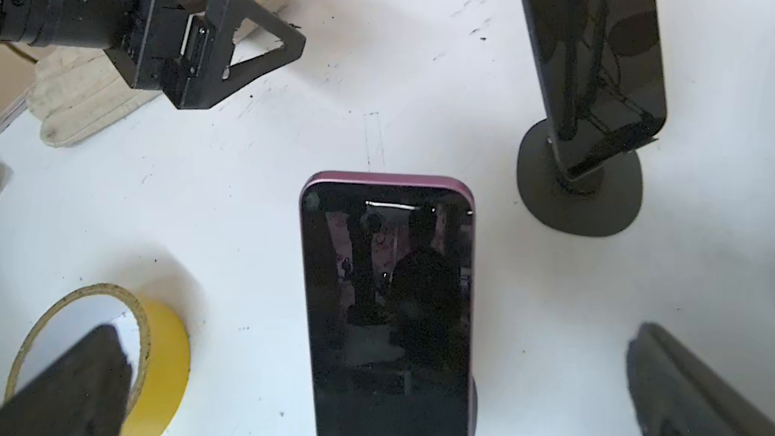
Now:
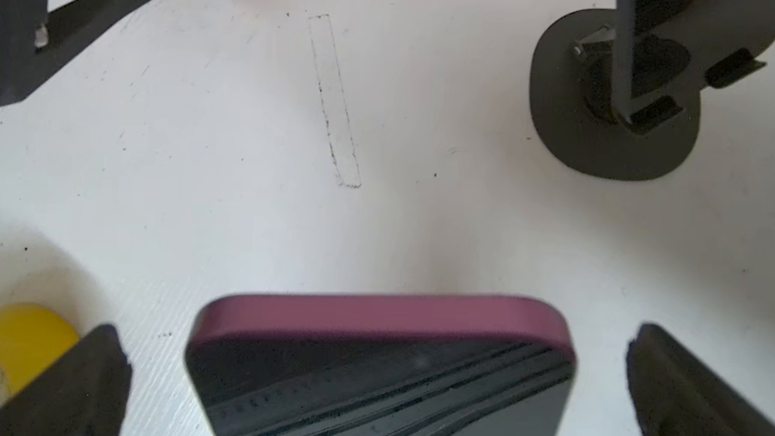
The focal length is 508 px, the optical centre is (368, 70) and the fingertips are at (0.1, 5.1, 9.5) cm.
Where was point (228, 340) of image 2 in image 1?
[324, 183]
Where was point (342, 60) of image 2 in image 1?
[385, 144]
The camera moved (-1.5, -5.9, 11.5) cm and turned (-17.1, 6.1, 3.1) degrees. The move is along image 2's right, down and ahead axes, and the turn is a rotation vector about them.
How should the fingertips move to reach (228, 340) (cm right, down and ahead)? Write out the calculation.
Match in image 1: (324, 183)
Lens distortion: small
With the camera's turn undone = (324, 183) rotated by (17.1, -6.1, -3.1) degrees = (272, 34)
Parallax in y = 34 - 340 = -306 px
Pixels from centre = 34 - 70 = -36 px
Depth = (focal length × move down - pixels from centre × move ahead) / parallax = (508 × (-5.9) - (-36) × 11.5) / (-306) = (-2997.2 - (-414)) / (-306) = -2583.2 / (-306) = 8.4 cm
Right of the camera ≈ -2.3 cm
Down from the camera ≈ 4.2 cm
Offset = (right, down, depth) - fingertips = (-2.3, 4.2, 8.4) - (0.1, 5.1, 9.5) = (-2.4, -0.9, -1.1) cm
Would the fingertips close on that exact spot? maybe
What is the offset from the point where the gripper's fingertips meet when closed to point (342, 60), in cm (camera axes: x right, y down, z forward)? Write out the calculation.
Match in image 1: (385, 144)
Lens distortion: small, but non-square pixels can throw off triangulation
Estimated depth ≈ 26.9 cm
Right of the camera = (x - centre x) × depth / focal length = (342 - 368) × 26.9 / 508 = -1.4 cm
Down from the camera = (y - centre y) × depth / focal length = (60 - 70) × 26.9 / 508 = -0.5 cm
Offset = (right, down, depth) - fingertips = (-1.4, -0.5, 26.9) - (0.1, 5.1, 9.5) = (-1.5, -5.6, 17.4) cm
Would the fingertips close on that exact spot? no
